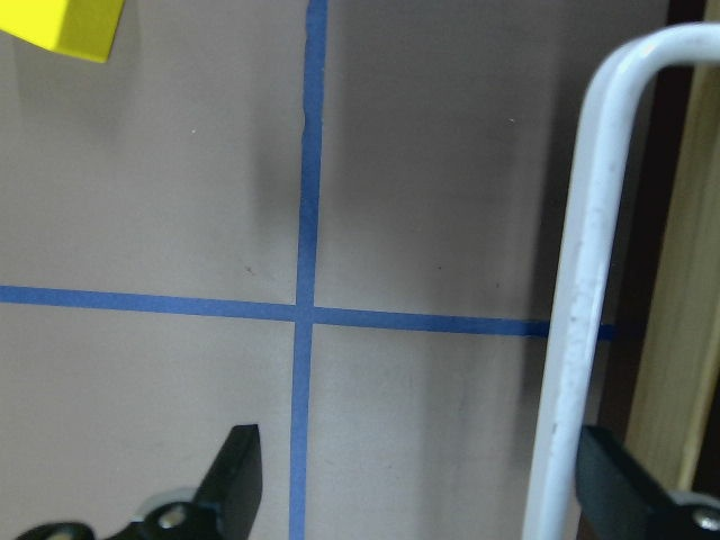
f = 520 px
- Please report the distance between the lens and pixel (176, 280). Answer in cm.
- 28.8 centimetres
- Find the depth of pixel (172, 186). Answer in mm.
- 276 millimetres
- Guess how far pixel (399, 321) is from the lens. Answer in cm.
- 29.3 centimetres
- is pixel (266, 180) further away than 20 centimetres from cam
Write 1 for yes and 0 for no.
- 1
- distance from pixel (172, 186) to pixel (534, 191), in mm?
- 192 millimetres
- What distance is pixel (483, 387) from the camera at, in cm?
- 30.4 centimetres
